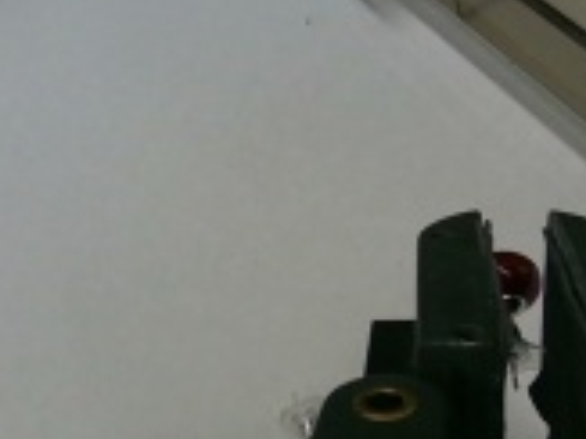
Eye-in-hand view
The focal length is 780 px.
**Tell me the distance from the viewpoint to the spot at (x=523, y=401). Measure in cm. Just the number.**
14.4

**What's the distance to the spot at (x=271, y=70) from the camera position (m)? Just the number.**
0.220

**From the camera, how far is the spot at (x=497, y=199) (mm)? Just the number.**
174

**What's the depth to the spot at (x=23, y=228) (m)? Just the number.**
0.218

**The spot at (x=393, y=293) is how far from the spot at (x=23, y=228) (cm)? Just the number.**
10.2

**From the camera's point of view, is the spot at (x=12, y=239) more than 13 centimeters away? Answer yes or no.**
Yes

